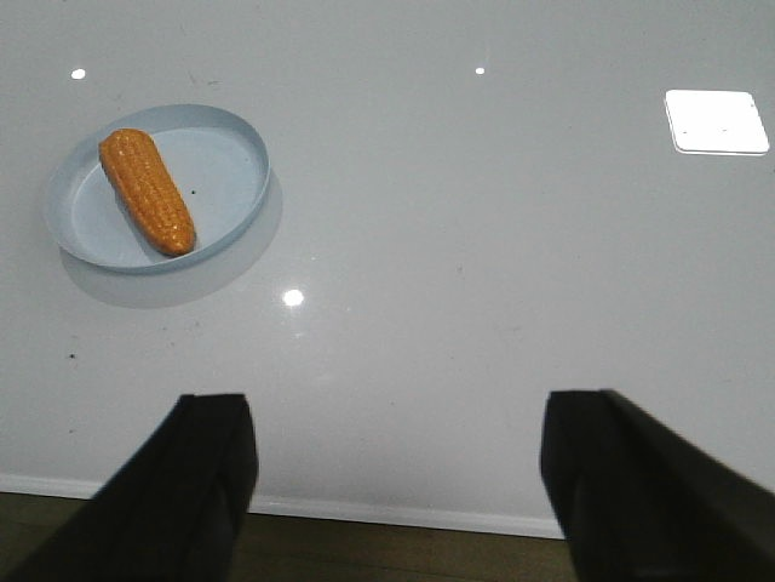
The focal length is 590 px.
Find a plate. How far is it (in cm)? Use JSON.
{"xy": [213, 152], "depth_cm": 53.7}
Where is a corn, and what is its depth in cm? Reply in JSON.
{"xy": [133, 164], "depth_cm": 47.7}
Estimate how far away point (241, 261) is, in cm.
46.9
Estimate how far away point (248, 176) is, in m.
0.52
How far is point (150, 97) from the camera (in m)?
0.59
